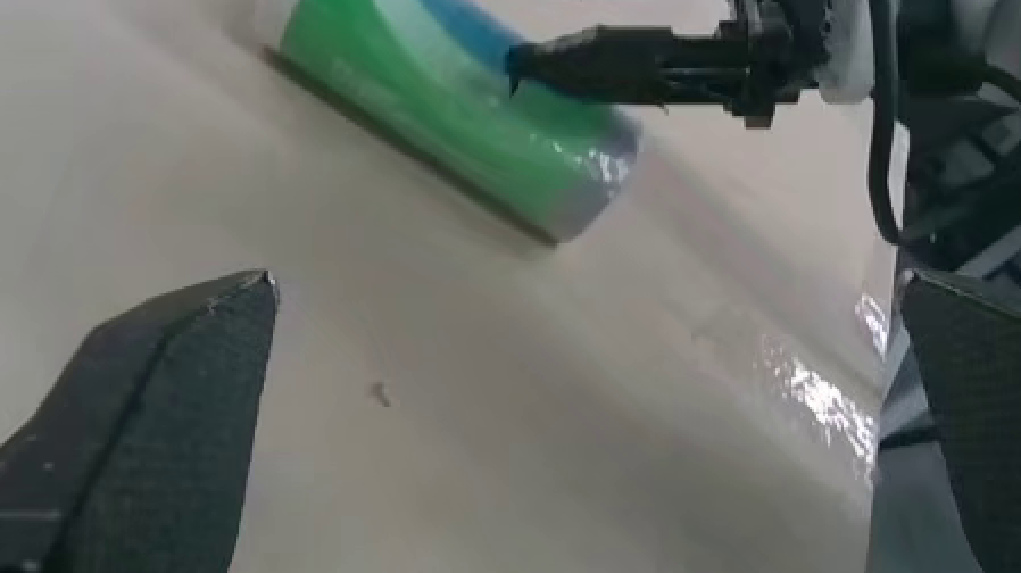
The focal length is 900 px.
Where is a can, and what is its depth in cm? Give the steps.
Pixel: (364, 23)
Edges: (403, 144), (489, 16)
Size in the image = √((489 - 403)² + (144 - 16)²) = 154 px
True size ≈ 5.5 cm
Depth = focal length × true size / size in the image = 900 × 5.5 / 154 = 32.1 cm
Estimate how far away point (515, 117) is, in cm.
31.7
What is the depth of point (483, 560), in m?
0.217
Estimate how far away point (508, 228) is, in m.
0.317
